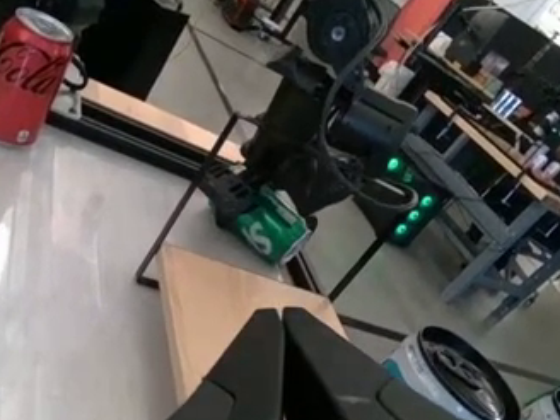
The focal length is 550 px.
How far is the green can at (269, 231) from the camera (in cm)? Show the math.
Actual size ≈ 6.3 cm
Opposite edges: (255, 248), (289, 208)
Apparent size = √((289 - 255)² + (248 - 208)²) = 52 px
Depth = focal length × actual size / apparent size = 550 × 6.3 / 52 = 66.6 cm
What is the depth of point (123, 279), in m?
0.50
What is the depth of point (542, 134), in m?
3.60
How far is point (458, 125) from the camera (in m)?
3.54
